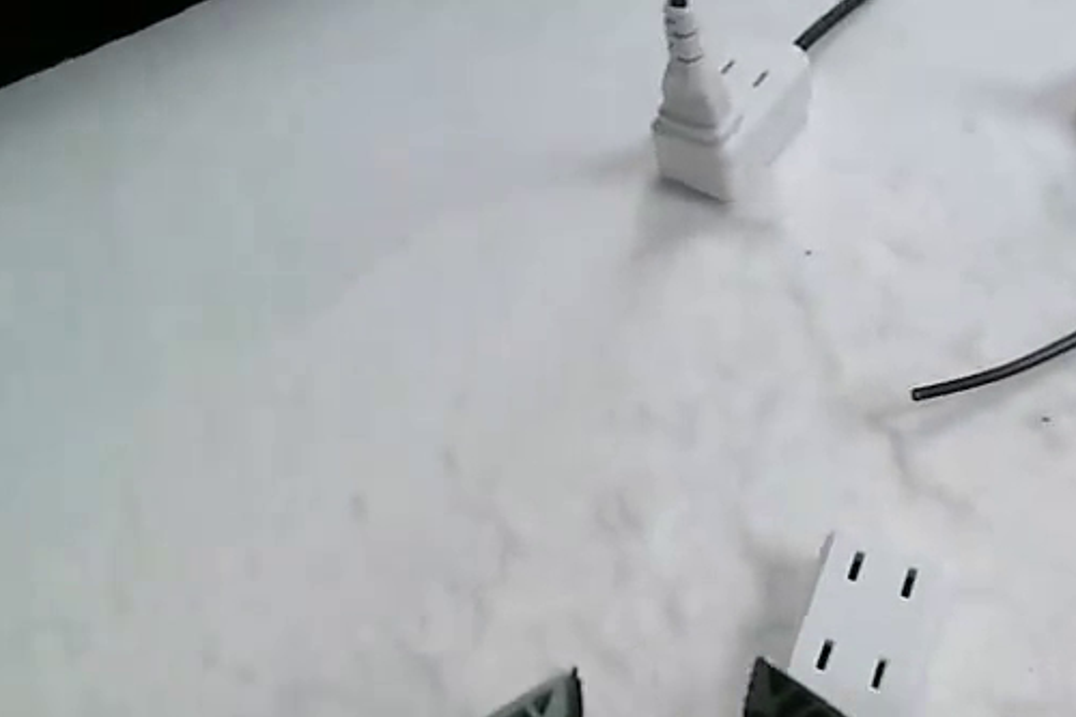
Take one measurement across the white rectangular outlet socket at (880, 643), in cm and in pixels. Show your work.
Physical size: about 2.4 cm
Edges: (804, 620), (925, 657)
Size in the image = sqrt((925 - 804)^2 + (657 - 620)^2) = 127 px
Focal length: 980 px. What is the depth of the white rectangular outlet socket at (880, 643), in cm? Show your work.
Depth = focal length * physical size / size in the image = 980 * 2.4 / 127 = 18.5 cm
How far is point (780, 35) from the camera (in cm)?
25.5
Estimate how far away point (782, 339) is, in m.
0.227
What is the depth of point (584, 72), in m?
0.262
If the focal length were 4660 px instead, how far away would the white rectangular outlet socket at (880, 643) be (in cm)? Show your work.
Depth = focal length * physical size / size in the image = 4660 * 2.4 / 127 = 88.1 cm
